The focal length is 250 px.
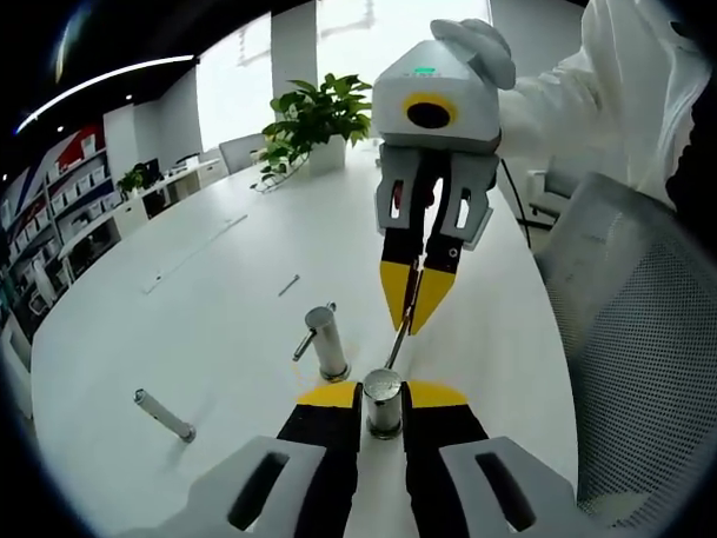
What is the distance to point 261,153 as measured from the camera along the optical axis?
1.402 meters

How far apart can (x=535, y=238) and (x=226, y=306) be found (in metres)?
2.264

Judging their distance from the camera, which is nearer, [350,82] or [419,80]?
[419,80]

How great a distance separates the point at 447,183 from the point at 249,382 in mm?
222

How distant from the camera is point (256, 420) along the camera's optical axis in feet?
0.513

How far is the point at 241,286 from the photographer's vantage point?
0.995 ft

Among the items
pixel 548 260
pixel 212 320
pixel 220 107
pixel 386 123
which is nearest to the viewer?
pixel 386 123

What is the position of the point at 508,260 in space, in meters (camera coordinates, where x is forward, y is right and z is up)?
(0.302, 0.207, 0.012)

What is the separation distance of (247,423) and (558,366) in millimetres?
271

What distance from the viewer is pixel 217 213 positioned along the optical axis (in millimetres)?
585

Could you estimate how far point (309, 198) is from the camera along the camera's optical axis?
22.73 inches

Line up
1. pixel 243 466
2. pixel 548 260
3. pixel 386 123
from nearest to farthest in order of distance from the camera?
pixel 243 466 → pixel 386 123 → pixel 548 260

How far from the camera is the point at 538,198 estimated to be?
137.6 centimetres

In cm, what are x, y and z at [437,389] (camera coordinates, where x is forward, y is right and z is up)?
(9.1, 3.2, -5.0)

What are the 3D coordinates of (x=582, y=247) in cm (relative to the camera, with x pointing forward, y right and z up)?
(22.3, 28.4, 2.9)

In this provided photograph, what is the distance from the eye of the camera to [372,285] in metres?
0.284

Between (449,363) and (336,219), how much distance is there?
1.096 feet

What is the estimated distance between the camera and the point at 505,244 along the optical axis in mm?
338

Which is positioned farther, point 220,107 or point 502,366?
point 220,107

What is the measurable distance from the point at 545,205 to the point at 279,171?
61.91 inches

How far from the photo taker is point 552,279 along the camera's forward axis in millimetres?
268

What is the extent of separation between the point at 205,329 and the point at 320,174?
2.191 ft

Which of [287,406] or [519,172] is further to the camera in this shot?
[519,172]
